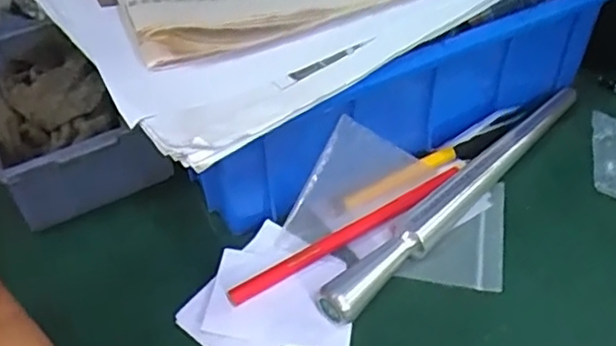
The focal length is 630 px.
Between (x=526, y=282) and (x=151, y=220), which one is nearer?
(x=526, y=282)

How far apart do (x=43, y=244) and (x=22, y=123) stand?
0.242 ft

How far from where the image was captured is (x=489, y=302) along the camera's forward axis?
12.74 inches

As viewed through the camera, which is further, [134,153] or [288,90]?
[134,153]

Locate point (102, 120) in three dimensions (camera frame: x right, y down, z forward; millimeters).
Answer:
(-122, -31, 373)

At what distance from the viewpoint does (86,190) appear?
1.216ft

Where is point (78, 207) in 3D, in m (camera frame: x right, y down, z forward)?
(-0.139, 0.021, 0.379)

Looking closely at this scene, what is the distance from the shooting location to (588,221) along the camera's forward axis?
0.36 m

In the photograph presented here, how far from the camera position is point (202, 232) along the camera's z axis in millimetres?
362

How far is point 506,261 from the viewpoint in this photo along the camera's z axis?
338 mm

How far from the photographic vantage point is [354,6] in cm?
34.9

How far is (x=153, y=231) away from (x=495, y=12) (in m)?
0.24

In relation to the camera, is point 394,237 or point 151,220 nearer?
point 394,237

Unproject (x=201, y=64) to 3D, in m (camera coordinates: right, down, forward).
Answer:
(-0.056, -0.057, 0.332)

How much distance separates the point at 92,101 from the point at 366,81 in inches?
6.57

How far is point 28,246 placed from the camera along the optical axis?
0.37 meters

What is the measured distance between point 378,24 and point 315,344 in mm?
172

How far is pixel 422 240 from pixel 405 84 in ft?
0.28

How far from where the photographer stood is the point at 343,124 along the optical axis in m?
0.34

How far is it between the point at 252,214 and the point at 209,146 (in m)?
0.09

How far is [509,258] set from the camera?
34.0 cm
